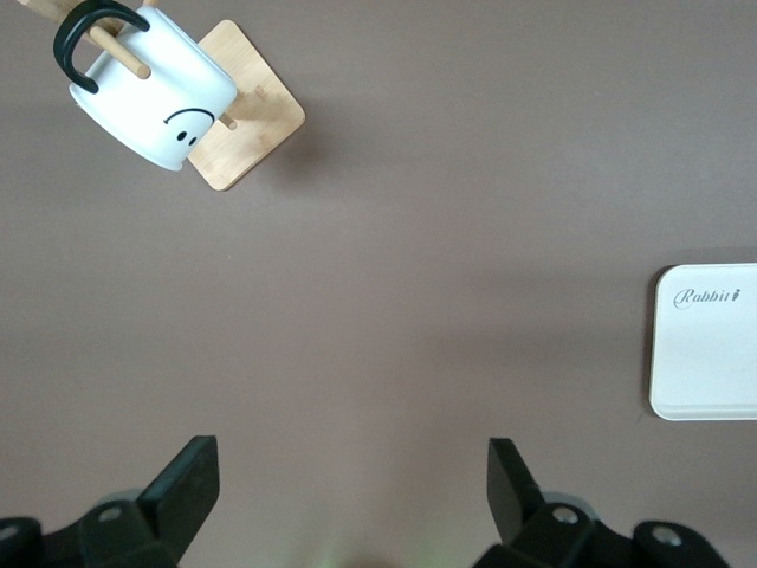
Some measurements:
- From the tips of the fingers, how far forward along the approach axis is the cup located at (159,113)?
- Around 17.5 cm
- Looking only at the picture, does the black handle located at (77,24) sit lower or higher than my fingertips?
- Higher
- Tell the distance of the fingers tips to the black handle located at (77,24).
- Around 32.0 cm
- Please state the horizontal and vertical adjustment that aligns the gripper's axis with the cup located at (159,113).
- Left by 14.9 cm, then up by 17.3 cm
